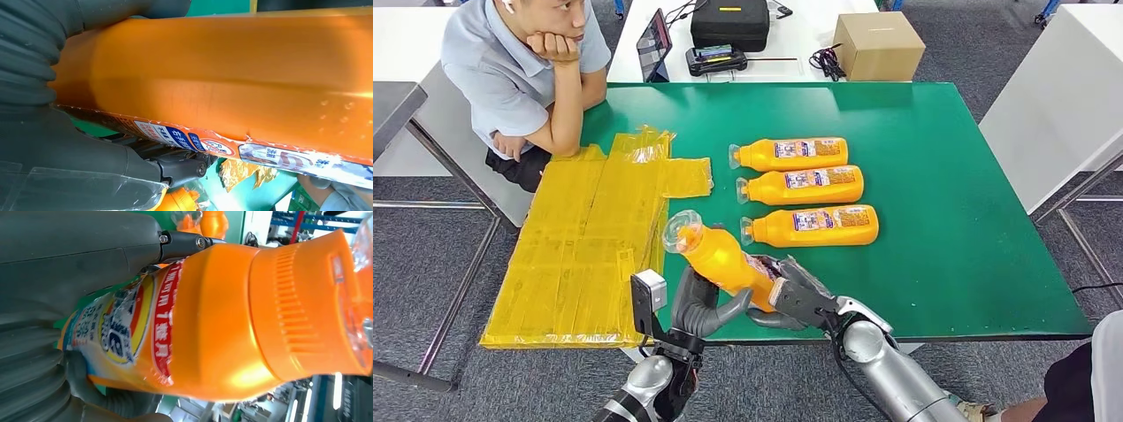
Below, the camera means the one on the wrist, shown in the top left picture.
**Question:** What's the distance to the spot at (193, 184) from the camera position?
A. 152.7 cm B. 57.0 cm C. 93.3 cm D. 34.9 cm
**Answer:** D

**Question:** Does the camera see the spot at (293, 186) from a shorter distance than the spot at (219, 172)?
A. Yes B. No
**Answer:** B

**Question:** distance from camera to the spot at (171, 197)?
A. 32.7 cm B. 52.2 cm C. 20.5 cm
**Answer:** A

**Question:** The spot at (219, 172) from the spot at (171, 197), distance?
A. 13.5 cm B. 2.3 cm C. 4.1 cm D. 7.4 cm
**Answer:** A

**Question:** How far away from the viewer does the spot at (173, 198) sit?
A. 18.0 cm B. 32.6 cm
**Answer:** B

